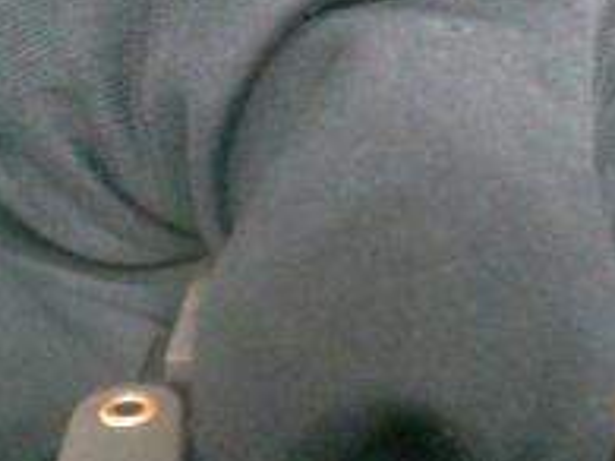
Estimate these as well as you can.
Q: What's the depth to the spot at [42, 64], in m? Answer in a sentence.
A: From where the picture was taken, the spot at [42, 64] is about 0.103m away.
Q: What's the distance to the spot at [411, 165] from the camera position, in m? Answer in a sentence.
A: The depth at the spot at [411, 165] is 0.070m.
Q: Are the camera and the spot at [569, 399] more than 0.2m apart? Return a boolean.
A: False
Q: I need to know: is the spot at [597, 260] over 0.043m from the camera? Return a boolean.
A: True
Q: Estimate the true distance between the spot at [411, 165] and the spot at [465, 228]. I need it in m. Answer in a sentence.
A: The spot at [411, 165] and the spot at [465, 228] are 0.008m apart.
